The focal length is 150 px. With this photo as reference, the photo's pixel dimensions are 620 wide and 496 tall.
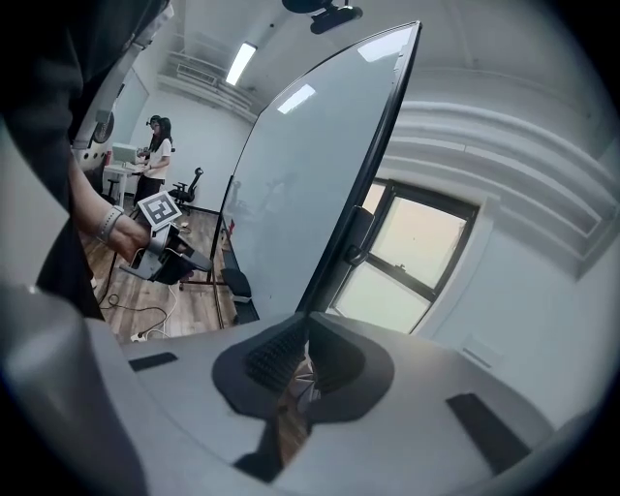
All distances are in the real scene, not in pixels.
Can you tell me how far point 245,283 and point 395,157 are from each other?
1.71m

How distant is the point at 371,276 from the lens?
164.1 cm

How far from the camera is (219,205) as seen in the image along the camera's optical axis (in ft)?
11.33

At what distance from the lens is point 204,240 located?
226.1 cm

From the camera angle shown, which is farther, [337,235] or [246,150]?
[246,150]

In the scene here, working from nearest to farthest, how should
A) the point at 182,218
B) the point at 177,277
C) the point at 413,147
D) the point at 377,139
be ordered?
the point at 377,139 → the point at 177,277 → the point at 413,147 → the point at 182,218

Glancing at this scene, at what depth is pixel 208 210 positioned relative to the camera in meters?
3.38

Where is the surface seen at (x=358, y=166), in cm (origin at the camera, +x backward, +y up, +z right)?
(-18.8, 11.1, 7.1)

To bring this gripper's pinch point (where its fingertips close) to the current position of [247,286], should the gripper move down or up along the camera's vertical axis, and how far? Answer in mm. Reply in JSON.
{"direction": "down", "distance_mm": 69}

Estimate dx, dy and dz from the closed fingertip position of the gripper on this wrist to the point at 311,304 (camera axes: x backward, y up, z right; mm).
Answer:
(-98, -36, 11)

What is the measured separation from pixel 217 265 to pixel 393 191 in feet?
8.05

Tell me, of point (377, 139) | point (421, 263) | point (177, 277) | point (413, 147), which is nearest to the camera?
point (377, 139)

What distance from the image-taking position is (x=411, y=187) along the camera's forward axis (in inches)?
54.27

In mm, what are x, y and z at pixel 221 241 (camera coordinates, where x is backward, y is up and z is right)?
(-2516, 46, -1646)

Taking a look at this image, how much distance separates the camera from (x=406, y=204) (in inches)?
56.51

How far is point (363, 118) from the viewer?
0.19 meters

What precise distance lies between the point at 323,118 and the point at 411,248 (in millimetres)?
1543

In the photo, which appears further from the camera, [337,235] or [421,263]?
[421,263]

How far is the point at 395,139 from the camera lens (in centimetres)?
108.5

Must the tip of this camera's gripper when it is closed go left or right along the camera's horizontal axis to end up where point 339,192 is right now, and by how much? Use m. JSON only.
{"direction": "right", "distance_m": 0.053}

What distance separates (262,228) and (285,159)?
0.20 meters

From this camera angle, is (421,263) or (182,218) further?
(182,218)

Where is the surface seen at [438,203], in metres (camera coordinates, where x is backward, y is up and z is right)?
(-1.159, 0.405, 1.302)

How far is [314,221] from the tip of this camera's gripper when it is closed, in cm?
16.3

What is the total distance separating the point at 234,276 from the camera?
0.41m

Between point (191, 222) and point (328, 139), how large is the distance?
3.51m

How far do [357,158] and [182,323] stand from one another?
1486mm
